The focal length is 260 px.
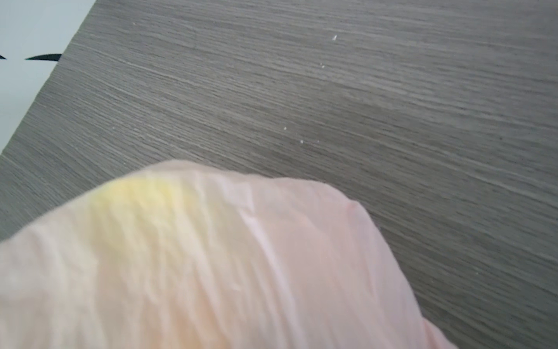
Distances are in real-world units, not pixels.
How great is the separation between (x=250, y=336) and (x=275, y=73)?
6.03 inches

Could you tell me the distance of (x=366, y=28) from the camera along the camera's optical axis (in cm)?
17.4

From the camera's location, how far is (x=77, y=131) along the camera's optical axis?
240 mm

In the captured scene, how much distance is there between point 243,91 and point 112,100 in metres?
0.127

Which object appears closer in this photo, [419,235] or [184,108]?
[419,235]

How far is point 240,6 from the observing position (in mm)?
221

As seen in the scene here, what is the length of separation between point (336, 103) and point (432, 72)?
0.057 meters

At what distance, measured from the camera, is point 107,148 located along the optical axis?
22.0cm

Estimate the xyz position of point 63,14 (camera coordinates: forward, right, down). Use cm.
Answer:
(33.3, -25.6, -17.9)

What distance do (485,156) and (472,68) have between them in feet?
0.162

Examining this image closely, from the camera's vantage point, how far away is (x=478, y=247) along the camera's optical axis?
11.6 cm

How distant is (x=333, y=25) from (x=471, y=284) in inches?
6.62

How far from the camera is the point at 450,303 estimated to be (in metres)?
0.113

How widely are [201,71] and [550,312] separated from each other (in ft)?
0.798

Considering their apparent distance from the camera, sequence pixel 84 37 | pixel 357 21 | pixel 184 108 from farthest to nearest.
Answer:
pixel 84 37
pixel 184 108
pixel 357 21

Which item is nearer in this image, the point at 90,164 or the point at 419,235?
the point at 419,235

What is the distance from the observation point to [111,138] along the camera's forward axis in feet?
0.729

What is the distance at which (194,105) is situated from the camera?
203 mm

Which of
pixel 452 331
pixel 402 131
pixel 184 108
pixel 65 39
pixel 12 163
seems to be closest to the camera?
pixel 452 331

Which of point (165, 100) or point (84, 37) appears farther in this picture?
point (84, 37)

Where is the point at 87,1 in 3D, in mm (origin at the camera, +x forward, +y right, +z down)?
(349, -238, -202)

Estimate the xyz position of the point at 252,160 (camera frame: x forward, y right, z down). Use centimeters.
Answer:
(17.1, -1.7, -0.8)

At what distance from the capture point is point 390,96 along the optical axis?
154 mm
